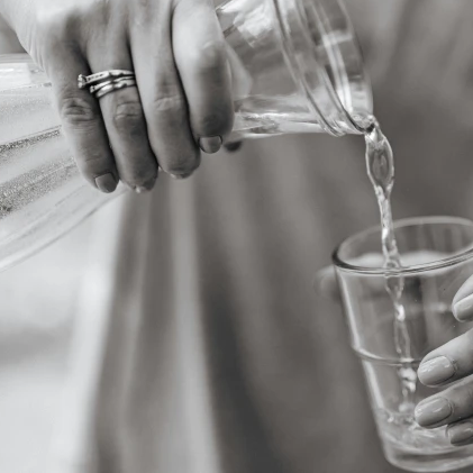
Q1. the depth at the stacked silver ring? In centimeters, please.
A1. 46.8

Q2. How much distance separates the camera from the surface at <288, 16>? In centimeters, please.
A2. 49.2

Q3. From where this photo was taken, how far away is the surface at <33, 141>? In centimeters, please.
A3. 55.6

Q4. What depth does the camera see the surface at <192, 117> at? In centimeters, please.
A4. 47.0

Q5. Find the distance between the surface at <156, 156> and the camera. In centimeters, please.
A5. 48.1

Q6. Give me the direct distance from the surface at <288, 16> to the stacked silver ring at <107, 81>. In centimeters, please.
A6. 7.4

